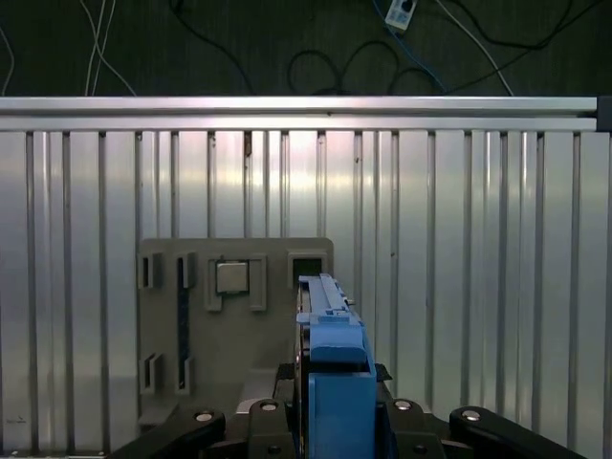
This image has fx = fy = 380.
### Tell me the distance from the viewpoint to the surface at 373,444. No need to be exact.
approx. 12 centimeters

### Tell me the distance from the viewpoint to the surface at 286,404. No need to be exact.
approx. 12 centimeters

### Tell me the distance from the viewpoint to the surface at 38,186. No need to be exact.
approx. 41 centimeters

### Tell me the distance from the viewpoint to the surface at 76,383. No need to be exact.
approx. 42 centimeters

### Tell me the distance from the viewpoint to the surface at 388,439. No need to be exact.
approx. 11 centimeters

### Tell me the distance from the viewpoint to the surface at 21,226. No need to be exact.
approx. 41 centimeters

